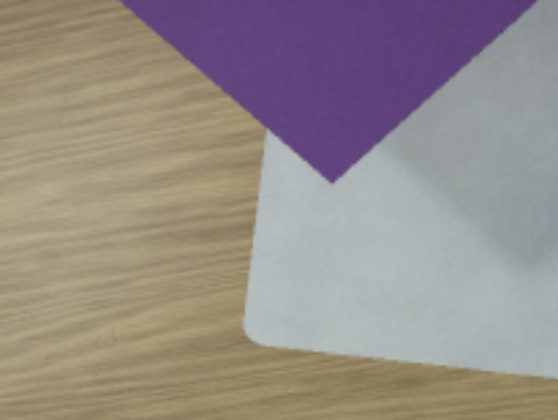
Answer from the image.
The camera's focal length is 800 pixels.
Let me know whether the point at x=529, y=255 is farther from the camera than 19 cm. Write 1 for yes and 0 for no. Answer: 1
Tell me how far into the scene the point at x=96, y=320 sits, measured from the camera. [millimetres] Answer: Around 347 mm.
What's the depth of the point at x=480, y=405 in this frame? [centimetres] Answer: I'd say 36.3 cm.
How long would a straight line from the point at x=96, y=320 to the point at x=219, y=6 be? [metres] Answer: Roughly 0.191 m.
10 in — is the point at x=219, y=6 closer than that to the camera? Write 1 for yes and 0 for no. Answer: 1
